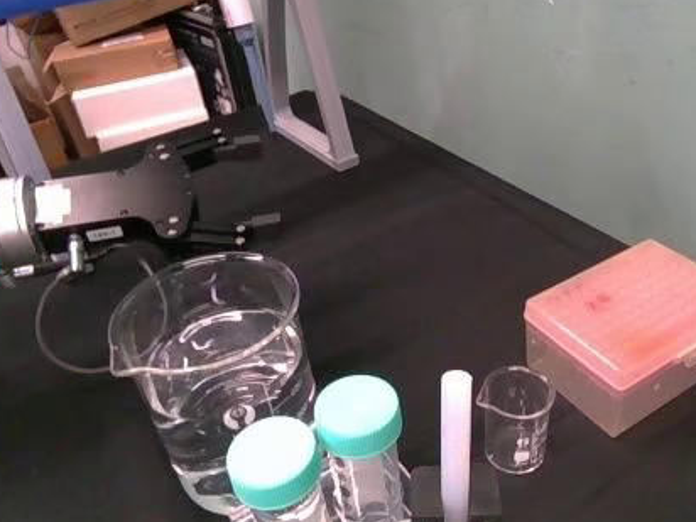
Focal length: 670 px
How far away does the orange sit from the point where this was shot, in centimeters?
no orange visible
In this picture, how far from the camera is pixel column 463, row 200, in centimeters?
62.9
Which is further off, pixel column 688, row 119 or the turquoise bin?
turquoise bin not visible
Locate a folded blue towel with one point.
folded blue towel not visible
Roughly how far is pixel column 367, row 293 from pixel column 483, row 83 in the actual scene, in centimeters?
64.1
The rod — depth, in centimeters?
15.5
